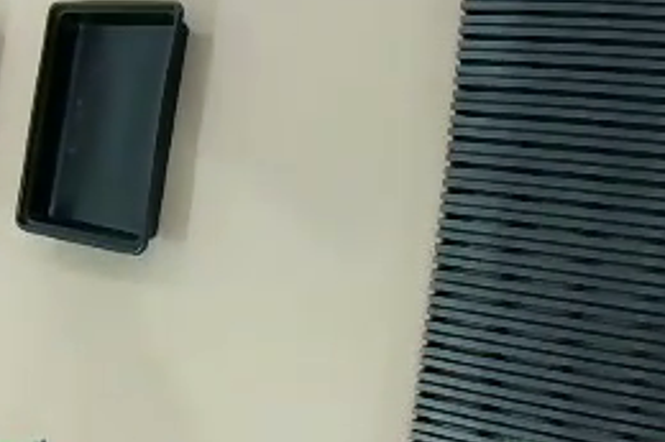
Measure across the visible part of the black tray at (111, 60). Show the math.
Actual size ≈ 19.0 cm
Edge pixels: (83, 244), (120, 4)
Size in pixels = √((120 − 83)² + (244 − 4)²) = 243 px
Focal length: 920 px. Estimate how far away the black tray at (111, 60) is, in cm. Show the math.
Distance = focal length × actual size / size in pixels = 920 × 19.0 / 243 = 71.9 cm
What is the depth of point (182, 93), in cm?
68.6
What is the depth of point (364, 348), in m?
0.599
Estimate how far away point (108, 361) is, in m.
0.718
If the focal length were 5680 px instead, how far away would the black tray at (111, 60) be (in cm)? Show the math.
Distance = focal length × actual size / size in pixels = 5680 × 19.0 / 243 = 444.1 cm
